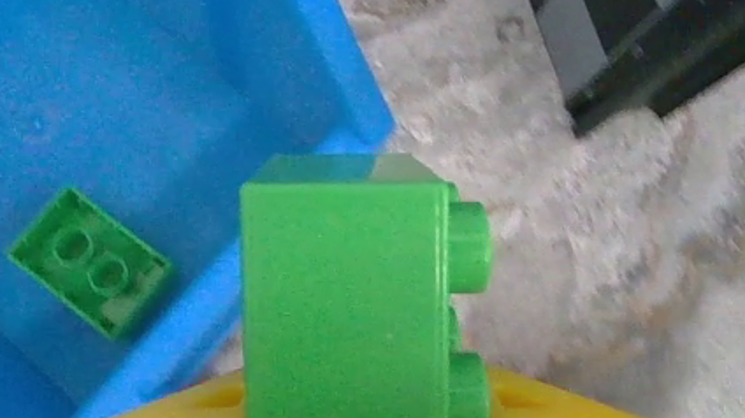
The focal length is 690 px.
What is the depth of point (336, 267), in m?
0.066
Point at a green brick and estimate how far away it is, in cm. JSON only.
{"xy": [83, 255], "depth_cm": 24.2}
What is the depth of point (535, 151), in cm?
28.8
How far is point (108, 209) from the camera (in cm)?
26.2
